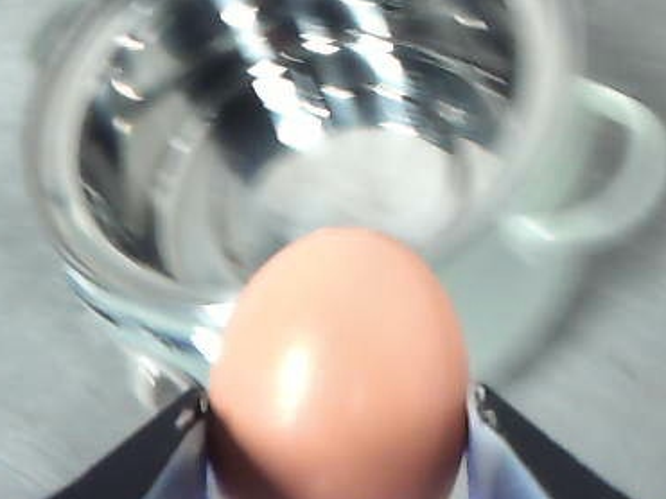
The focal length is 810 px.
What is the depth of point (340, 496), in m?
0.11
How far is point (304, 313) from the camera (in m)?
0.12
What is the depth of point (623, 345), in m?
0.38
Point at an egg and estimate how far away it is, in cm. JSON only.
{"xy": [338, 379], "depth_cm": 11.0}
